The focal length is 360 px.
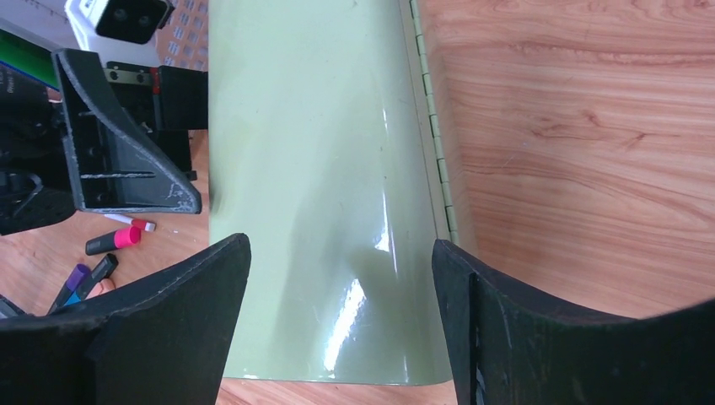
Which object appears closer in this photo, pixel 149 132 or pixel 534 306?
pixel 534 306

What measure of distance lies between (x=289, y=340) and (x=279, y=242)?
50 mm

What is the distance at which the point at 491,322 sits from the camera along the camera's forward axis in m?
0.083

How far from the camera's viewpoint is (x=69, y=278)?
533mm

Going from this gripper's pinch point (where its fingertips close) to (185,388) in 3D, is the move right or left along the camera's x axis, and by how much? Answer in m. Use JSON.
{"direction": "left", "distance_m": 0.038}

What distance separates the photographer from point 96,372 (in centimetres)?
6.2

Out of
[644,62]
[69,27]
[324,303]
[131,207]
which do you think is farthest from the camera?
[69,27]

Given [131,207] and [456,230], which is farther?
[131,207]

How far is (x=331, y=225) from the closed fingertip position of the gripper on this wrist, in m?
0.031

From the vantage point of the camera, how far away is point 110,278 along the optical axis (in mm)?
519

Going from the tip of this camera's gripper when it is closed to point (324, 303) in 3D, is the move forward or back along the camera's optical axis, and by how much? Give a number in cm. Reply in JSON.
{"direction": "forward", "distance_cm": 2.5}

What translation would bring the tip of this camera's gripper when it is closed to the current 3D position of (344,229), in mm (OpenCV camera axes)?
(1, -4, 27)

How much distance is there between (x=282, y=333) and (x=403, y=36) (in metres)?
0.163

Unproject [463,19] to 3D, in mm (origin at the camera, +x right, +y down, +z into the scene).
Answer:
(117, -192, 382)

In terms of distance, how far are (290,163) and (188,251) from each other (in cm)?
33.9

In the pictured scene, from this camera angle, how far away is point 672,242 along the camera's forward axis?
0.278 meters

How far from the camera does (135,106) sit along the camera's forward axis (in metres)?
0.269

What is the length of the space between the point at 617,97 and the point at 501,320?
1.076 feet

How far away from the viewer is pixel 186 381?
9.5 centimetres

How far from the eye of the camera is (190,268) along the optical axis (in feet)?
0.341

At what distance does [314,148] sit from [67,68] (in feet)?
0.506

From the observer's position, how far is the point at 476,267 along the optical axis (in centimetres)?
10.4

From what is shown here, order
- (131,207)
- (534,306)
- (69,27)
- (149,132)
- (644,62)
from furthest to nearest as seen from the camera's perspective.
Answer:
(69,27), (644,62), (149,132), (131,207), (534,306)

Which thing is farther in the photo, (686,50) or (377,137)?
(686,50)

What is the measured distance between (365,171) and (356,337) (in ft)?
0.252

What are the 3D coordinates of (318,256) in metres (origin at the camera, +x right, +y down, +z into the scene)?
(-0.018, 0.028, 0.181)

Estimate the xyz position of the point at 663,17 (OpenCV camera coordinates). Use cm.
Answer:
(26.7, -15.8, 31.0)
